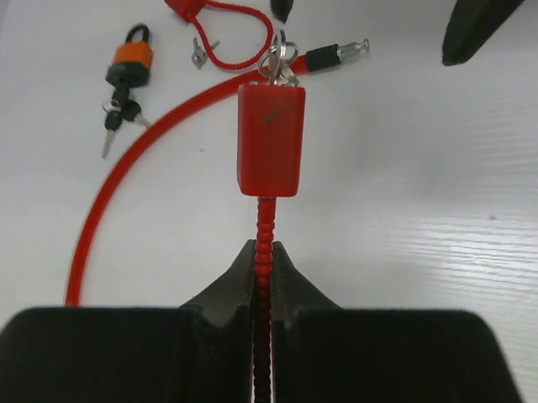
What width must the gripper clear to close on the red rectangular plastic block at column 271, row 109? A rough figure will do. Answer in a sentence.
Answer: Side to side, the width of the red rectangular plastic block at column 271, row 109 is about 2 cm.
So how long's the red rectangular plastic block at column 271, row 109? A rough figure will do. Answer in a sentence.
Answer: The overall length of the red rectangular plastic block at column 271, row 109 works out to 3 cm.
Measure the straight-line distance from the red rectangular plastic block at column 271, row 109 to the ribbed red stem at column 266, row 203. A rough figure will do. Answer in a sentence.
Answer: A string stretched from the red rectangular plastic block at column 271, row 109 to the ribbed red stem at column 266, row 203 would measure 3 cm.
